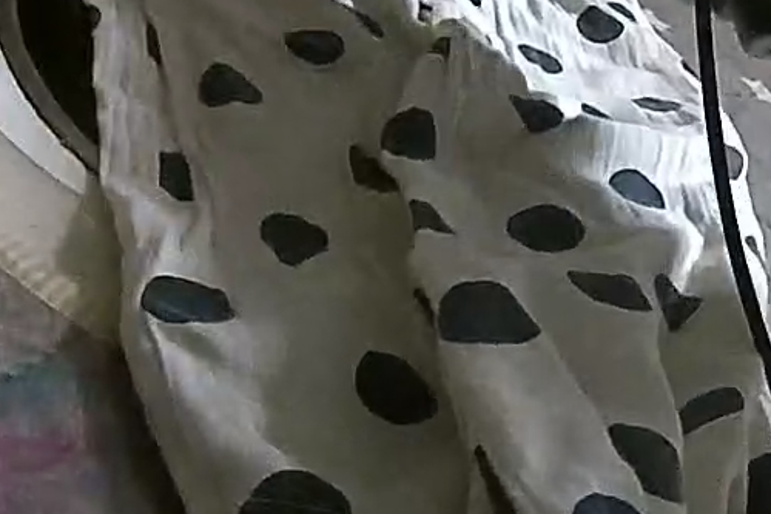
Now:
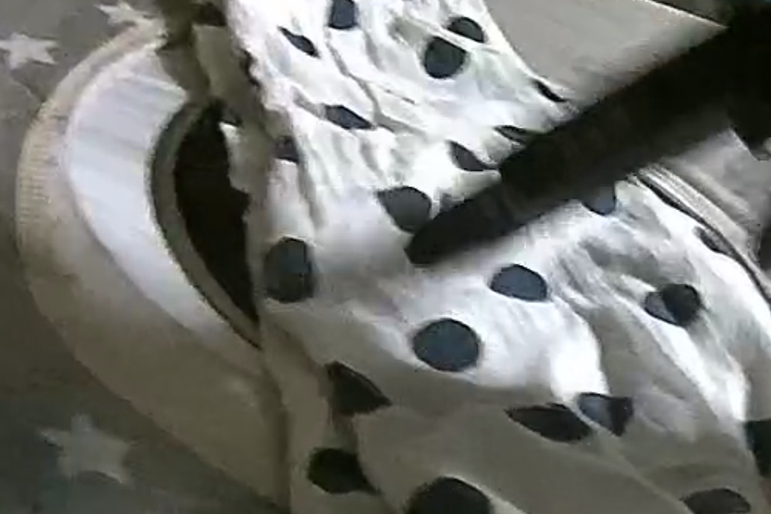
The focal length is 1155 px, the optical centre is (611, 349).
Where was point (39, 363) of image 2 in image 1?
out of view
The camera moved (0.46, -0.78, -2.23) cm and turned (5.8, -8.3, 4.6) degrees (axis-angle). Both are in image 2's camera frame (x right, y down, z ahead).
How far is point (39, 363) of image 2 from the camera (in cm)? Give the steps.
In image 1: out of view, so can't triangulate
Depth by eye ≈ 26.0 cm
